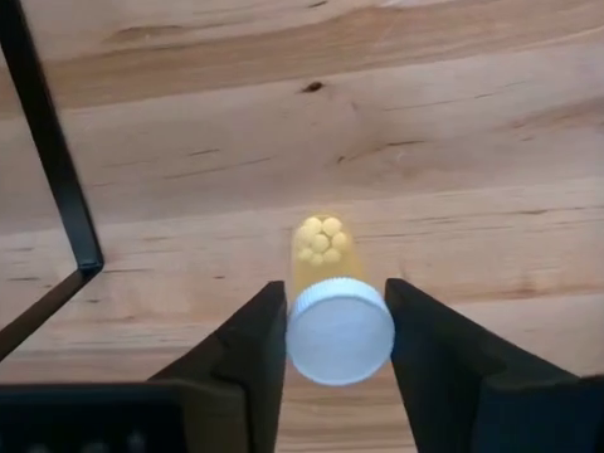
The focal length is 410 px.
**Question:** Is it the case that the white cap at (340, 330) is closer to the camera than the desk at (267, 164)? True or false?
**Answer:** true

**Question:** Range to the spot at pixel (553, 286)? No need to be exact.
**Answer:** 159 mm

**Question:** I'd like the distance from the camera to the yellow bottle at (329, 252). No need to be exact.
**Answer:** 124 mm

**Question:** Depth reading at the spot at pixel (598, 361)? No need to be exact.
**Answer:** 169 mm

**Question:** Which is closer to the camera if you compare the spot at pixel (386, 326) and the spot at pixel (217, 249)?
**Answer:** the spot at pixel (386, 326)

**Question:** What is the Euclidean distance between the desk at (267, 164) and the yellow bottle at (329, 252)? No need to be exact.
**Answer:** 46 mm

